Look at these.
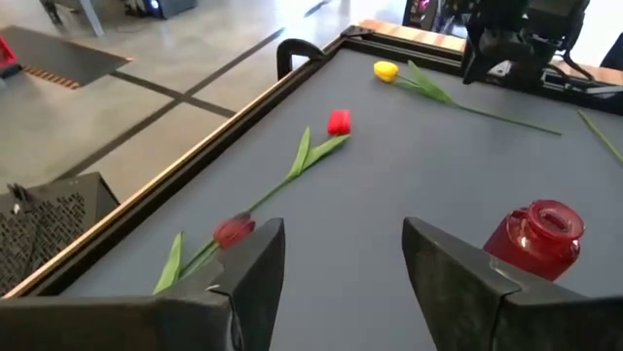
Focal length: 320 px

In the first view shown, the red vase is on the right.
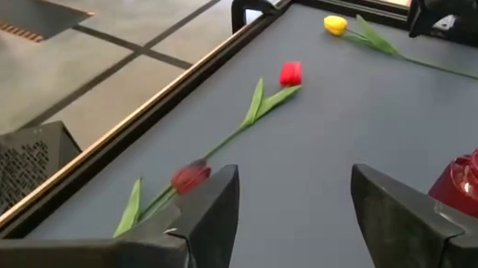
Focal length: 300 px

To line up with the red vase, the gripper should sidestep right.
